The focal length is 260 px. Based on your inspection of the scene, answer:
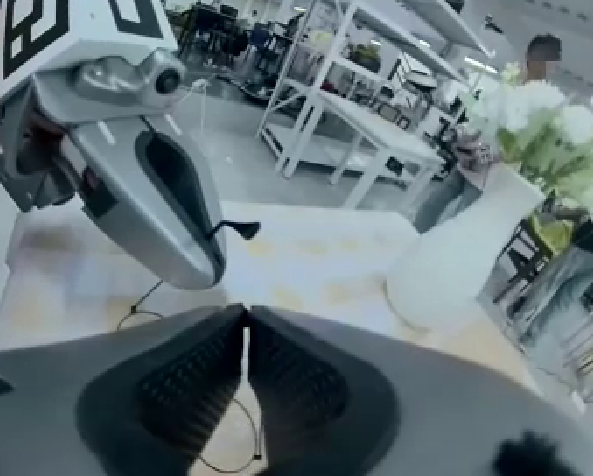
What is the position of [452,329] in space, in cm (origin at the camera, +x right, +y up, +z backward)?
(21.6, -13.4, -35.4)

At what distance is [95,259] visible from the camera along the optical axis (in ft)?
0.641

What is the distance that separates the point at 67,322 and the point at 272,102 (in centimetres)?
240.2

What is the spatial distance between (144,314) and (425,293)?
11.07 inches

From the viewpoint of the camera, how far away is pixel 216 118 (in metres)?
2.122

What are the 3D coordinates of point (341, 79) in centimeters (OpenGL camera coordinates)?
(52.8, 161.6, -242.0)

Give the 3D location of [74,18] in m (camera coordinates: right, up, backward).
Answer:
(-0.079, 0.076, -0.052)

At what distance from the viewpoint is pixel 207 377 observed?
0.084 meters

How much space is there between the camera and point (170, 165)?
0.140 m

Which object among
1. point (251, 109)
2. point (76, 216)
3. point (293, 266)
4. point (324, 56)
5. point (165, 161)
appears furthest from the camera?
point (251, 109)

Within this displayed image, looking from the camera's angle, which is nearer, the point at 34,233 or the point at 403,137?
the point at 34,233

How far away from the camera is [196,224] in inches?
5.47

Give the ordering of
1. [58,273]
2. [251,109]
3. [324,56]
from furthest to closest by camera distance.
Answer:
[251,109] → [324,56] → [58,273]

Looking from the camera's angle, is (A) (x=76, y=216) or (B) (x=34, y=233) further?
(A) (x=76, y=216)

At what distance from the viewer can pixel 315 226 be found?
38.6 cm

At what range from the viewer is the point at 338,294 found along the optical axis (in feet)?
1.020

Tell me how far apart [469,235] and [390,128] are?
5.436 ft

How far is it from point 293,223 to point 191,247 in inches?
9.78

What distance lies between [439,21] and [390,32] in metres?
0.888

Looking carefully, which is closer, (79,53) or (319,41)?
(79,53)

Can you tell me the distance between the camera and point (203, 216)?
0.141 meters

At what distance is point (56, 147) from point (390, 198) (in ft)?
9.824

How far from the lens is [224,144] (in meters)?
2.091
